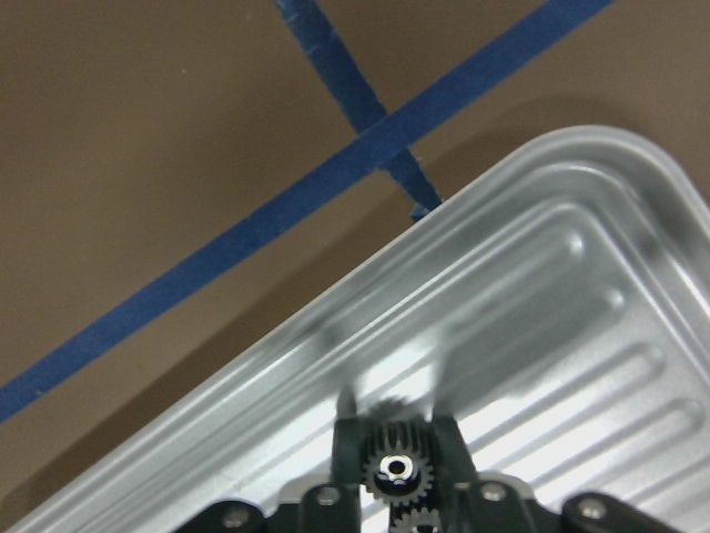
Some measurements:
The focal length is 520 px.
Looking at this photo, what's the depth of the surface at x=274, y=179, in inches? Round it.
6 in
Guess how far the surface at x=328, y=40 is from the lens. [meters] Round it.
0.14 m
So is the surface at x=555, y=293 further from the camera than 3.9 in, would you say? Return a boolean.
True
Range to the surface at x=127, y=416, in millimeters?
167 mm
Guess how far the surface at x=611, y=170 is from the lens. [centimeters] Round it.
13 cm
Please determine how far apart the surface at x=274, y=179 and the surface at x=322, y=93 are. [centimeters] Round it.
3 cm
